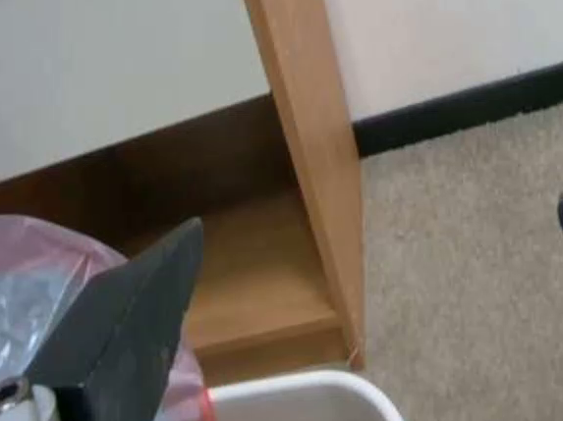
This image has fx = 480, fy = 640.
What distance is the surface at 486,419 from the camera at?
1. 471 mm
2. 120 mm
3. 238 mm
1
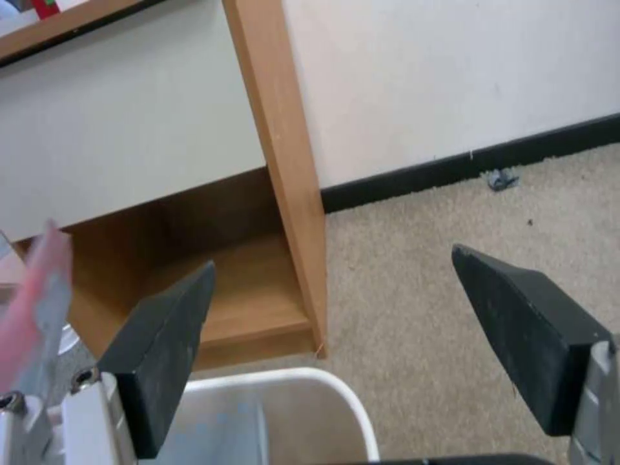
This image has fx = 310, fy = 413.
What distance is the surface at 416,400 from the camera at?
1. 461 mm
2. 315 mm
1
